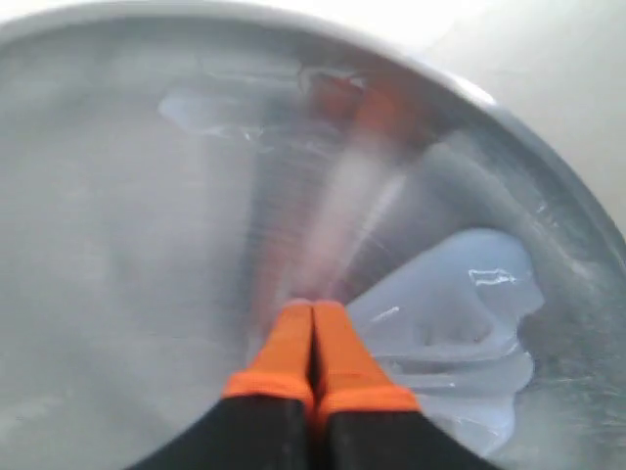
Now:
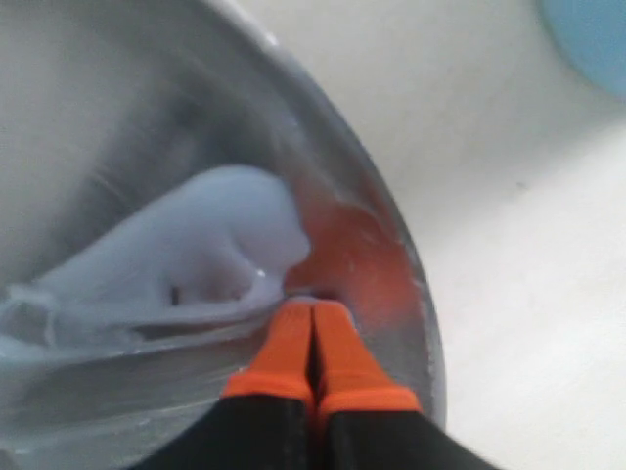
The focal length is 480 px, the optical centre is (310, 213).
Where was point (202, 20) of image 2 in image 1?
[456, 119]
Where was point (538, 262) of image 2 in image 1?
out of view
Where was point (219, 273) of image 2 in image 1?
[457, 319]
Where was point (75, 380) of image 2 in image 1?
hidden
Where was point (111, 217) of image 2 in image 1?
[377, 271]
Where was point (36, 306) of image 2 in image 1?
hidden
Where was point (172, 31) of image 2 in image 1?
[433, 130]
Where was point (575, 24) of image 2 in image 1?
out of view
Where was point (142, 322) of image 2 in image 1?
[394, 357]
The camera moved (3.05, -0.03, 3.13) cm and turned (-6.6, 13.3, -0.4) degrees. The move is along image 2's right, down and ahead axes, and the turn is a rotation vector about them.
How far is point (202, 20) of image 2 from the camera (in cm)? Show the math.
Match in image 1: (456, 119)
Lens distortion: small
With the camera's turn undone = (456, 119) rotated by (6.6, -13.3, 0.4) degrees = (344, 66)
Shift in x = 344 - 202 = 142 px
Pixels from centre = 344 - 310 = 34 px
Depth = (focal length * move right - pixels from centre * move ahead) / shift = (480 * 3.05 - 34 * 3.13) / 142 = (1464 - 106.42) / 142 = 1357.58 / 142 = 9.6 cm
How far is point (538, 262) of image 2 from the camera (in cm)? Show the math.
Match in image 1: out of view, so can't triangulate
Depth by eye ~ 14.4 cm
